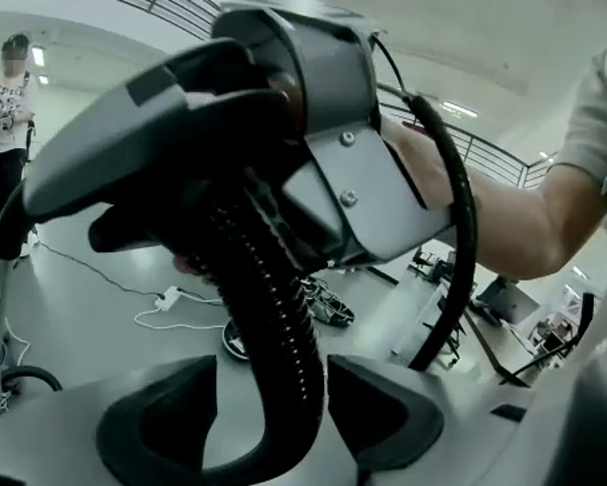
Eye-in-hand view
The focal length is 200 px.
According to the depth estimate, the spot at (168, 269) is 1.4 m from the camera.
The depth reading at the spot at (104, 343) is 0.6 m.
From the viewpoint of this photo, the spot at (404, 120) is 4.7 m away.
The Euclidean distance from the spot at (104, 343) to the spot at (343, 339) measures 1.6 m.
